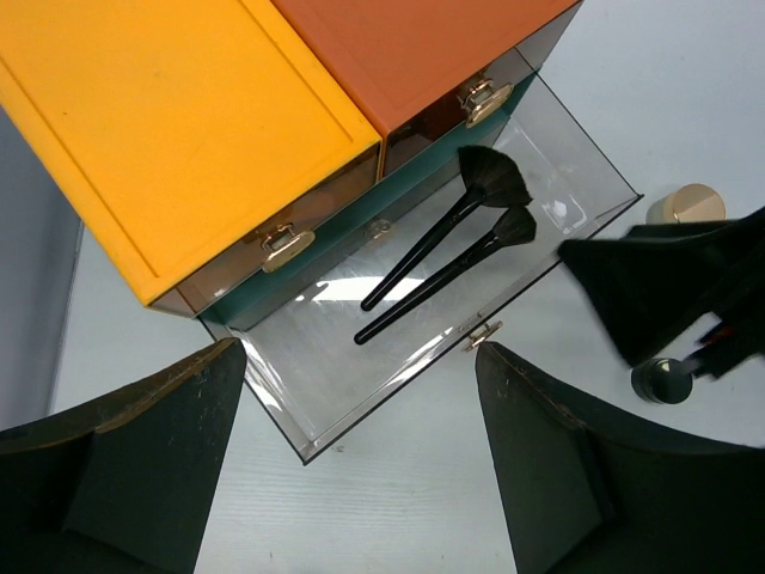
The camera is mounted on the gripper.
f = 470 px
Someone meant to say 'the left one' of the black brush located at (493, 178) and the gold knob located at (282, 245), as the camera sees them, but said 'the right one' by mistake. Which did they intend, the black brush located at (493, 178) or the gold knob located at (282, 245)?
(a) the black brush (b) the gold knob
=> b
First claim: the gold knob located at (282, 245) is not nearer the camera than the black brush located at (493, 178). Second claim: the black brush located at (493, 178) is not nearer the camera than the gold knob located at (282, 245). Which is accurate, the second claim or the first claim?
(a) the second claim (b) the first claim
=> a
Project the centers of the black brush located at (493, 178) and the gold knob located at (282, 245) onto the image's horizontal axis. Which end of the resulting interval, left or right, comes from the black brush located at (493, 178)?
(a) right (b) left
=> a
